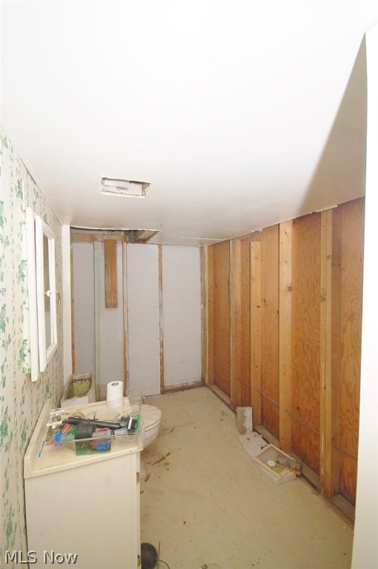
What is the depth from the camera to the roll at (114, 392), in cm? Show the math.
Edges: (114, 380), (114, 408)
Actual size parallel to the image plane ≈ 17.2 cm
Size in pixels = 408 - 380 = 28 px
Focal length ≈ 240 px
Depth = focal length · actual size / size in pixels = 240 · 17.2 / 28 = 147.4 cm
